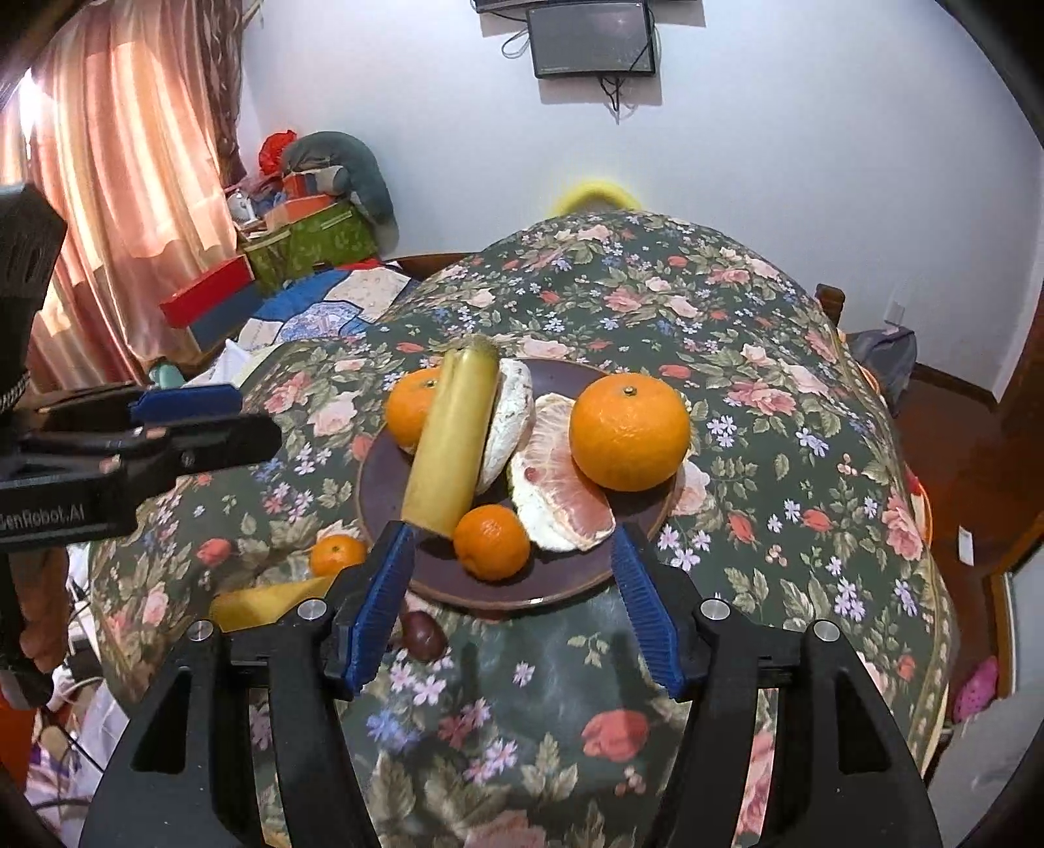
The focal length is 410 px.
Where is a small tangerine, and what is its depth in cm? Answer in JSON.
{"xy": [491, 542], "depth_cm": 18.0}
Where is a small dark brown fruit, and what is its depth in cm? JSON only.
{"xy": [423, 636], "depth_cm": 16.8}
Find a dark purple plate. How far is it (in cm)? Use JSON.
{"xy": [385, 483], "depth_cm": 24.9}
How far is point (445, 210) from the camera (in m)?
1.470
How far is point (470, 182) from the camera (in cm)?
135.5
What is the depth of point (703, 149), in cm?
97.1
